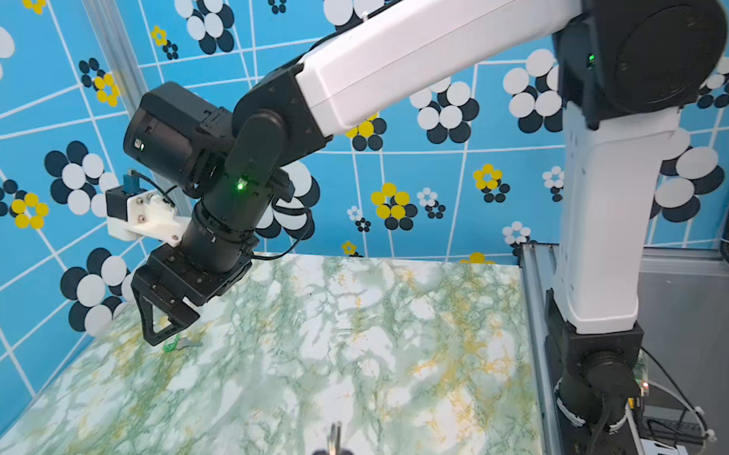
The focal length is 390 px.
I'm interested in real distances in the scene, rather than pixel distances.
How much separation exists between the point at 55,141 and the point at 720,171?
102.5cm

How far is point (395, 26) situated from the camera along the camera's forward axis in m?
0.252

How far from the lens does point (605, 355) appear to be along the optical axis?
1.212ft

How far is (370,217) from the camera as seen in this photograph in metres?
0.799

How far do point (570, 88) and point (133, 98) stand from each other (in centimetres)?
76.1

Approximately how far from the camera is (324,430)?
0.477 metres

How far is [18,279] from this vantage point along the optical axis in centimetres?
55.7

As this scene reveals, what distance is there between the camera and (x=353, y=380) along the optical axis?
1.756 ft

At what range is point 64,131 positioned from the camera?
62.5 centimetres

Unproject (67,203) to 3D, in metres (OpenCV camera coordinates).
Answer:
(-0.512, -0.040, 0.631)

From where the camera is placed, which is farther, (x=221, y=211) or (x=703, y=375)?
(x=703, y=375)

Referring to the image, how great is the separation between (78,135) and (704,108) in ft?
3.153

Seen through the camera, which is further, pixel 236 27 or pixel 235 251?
pixel 236 27

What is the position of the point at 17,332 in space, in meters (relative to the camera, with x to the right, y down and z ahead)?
(-0.539, 0.151, 0.554)

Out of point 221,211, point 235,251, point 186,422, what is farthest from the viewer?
point 186,422

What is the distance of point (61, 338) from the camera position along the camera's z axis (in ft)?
2.033

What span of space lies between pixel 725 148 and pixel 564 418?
0.436m
